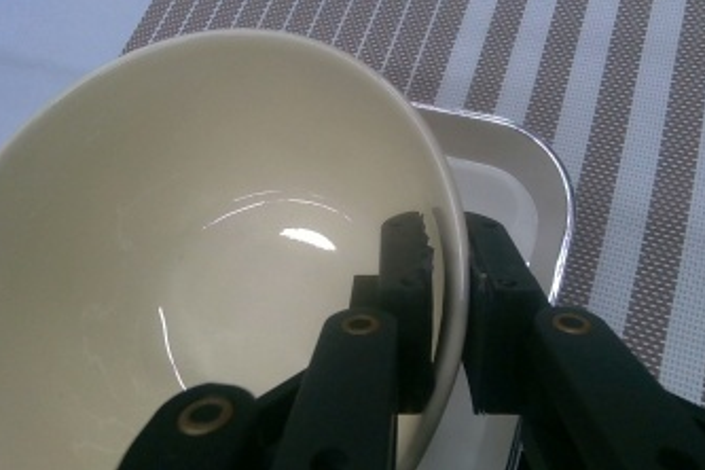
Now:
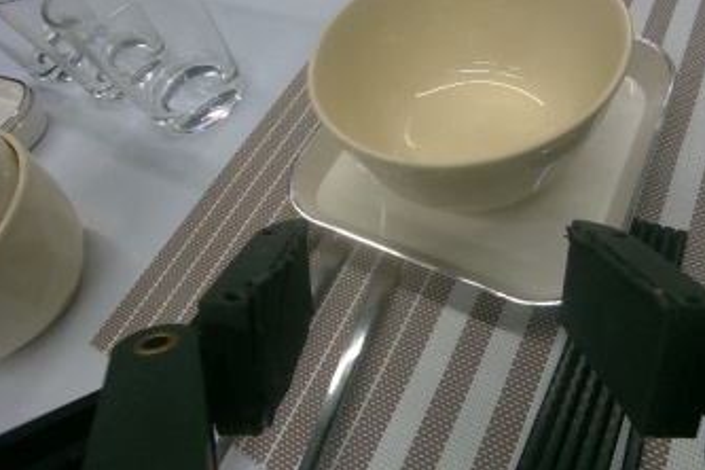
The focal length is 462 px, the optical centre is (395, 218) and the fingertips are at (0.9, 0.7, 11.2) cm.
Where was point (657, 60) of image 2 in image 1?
[534, 149]
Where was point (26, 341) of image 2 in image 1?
out of view
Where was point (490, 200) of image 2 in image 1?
out of view
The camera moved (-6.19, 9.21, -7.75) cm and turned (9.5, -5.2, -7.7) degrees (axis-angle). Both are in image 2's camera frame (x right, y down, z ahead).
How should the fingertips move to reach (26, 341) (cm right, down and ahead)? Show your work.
Match in image 1: out of view, so can't triangulate
Estimated depth ≈ 22.0 cm
Right of the camera ≈ -17.8 cm
Down from the camera ≈ 6.0 cm
Offset = (right, down, depth) - fingertips = (-17.8, 6.0, 22.0) - (0.9, 0.7, 11.2) = (-18.7, 5.3, 10.8) cm
Between the fingers? no
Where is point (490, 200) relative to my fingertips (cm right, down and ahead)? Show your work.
Match in image 1: out of view, so can't triangulate
Estimated depth ≈ 17.5 cm
Right of the camera = (x - centre x) · depth / focal length = (490 - 395) · 17.5 / 462 = 3.6 cm
Down from the camera = (y - centre y) · depth / focal length = (200 - 218) · 17.5 / 462 = -0.7 cm
Offset = (right, down, depth) - fingertips = (3.6, -0.7, 17.5) - (0.9, 0.7, 11.2) = (2.7, -1.4, 6.3) cm
Between the fingers? no
